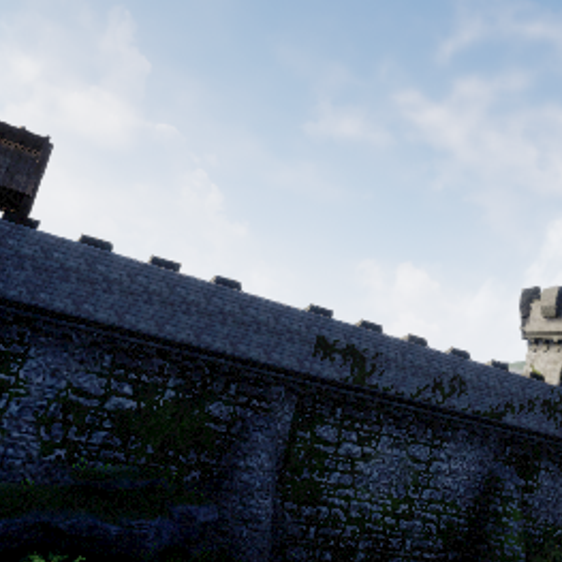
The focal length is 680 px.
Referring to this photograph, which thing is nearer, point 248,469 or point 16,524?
point 16,524

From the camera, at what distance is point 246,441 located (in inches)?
1097

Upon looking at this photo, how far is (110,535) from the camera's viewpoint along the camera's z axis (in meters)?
20.4

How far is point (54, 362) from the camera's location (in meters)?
25.7

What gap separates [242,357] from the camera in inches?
1097

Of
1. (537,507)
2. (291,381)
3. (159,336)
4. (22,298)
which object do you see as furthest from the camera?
(537,507)

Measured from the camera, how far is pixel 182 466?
27272 mm

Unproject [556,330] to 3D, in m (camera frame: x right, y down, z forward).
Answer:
(17.12, 3.11, 40.47)

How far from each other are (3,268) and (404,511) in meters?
19.6

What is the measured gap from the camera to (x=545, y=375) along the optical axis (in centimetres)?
4099

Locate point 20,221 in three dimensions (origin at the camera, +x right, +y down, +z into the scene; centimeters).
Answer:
(-912, -215, 2591)

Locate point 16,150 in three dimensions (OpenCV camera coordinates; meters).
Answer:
(-9.66, -4.87, 26.89)

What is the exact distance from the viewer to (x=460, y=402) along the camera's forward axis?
32.0 metres

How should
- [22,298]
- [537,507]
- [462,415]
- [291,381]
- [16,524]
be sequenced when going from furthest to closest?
[537,507], [462,415], [291,381], [22,298], [16,524]

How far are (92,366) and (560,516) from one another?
2488 centimetres

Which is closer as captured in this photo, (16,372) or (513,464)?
(16,372)

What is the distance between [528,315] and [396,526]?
1866 centimetres

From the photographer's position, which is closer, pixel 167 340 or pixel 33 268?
pixel 33 268

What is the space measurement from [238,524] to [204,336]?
716cm

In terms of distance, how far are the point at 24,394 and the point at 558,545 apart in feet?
88.4

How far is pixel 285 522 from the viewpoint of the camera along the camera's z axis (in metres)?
28.8

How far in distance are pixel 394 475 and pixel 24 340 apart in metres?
16.5

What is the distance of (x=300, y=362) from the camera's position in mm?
28901
